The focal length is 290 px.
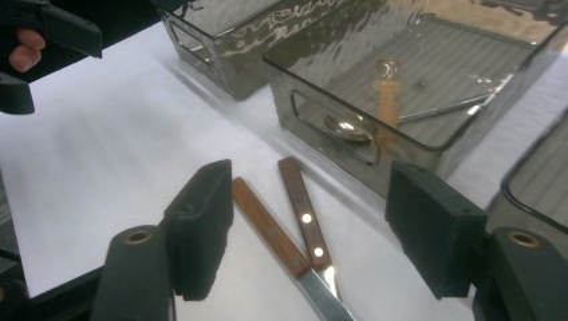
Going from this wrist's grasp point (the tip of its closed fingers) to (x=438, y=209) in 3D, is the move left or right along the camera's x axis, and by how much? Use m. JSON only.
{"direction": "right", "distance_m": 0.030}

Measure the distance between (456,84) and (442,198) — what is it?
0.858 ft

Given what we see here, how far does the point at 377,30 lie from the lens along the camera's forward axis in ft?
1.058

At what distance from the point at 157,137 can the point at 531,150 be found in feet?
0.995

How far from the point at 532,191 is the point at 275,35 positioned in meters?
0.257

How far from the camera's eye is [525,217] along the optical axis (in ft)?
0.422

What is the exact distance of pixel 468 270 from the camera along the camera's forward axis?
7.0 centimetres

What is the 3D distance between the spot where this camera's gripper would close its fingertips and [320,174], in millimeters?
136

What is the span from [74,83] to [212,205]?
1.414 feet

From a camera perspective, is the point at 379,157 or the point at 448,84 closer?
the point at 379,157

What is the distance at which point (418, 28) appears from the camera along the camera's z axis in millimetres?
351

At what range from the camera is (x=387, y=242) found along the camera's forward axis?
20.3 cm

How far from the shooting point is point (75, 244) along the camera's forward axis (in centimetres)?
24.1

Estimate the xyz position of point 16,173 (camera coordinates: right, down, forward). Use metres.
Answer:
(-0.280, 0.013, 0.304)

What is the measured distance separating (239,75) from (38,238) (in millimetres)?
232

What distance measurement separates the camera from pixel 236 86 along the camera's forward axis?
1.000ft

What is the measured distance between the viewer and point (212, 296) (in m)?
0.199

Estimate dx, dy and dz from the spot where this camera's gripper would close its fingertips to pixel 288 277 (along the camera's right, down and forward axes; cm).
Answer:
(-0.5, 7.3, 8.6)

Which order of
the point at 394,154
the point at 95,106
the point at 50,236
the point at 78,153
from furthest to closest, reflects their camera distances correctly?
the point at 95,106
the point at 78,153
the point at 50,236
the point at 394,154

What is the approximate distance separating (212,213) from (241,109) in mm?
248

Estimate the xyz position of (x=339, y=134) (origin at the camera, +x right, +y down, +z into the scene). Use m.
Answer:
(0.047, -0.022, 0.244)

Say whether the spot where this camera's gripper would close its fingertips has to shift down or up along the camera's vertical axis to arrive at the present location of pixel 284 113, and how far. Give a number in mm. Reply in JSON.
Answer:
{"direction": "up", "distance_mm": 49}

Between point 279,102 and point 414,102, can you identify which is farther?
point 414,102

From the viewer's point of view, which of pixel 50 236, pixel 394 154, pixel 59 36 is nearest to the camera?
pixel 394 154

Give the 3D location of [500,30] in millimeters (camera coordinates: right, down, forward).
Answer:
(241, -145, 320)

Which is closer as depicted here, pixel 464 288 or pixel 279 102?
pixel 464 288

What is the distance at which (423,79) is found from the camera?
0.973ft
